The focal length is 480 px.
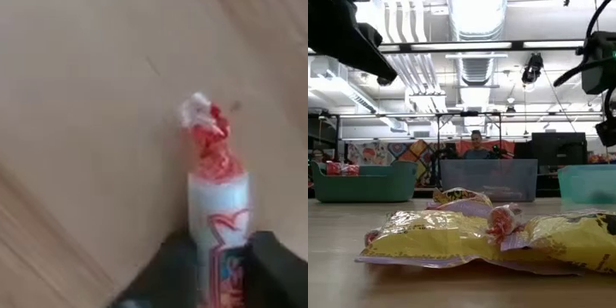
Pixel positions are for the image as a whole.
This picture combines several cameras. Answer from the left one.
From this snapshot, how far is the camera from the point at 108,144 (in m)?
0.091

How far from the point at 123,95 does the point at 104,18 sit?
0.044 ft

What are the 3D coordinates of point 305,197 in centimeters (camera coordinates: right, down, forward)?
(3.0, 0.9, 9.4)

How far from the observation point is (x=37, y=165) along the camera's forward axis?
0.092 metres

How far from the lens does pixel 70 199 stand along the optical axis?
3.69 inches

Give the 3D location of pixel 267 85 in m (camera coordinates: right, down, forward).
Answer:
(0.021, -0.013, 0.088)

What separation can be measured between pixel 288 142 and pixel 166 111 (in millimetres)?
24

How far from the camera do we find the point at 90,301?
0.100 metres

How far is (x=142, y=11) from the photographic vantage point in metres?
0.084

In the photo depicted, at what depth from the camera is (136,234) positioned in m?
0.096

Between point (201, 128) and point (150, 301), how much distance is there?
0.033 m

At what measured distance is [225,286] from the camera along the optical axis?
93 mm

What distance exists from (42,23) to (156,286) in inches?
1.90

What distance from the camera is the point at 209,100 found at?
8.9 cm
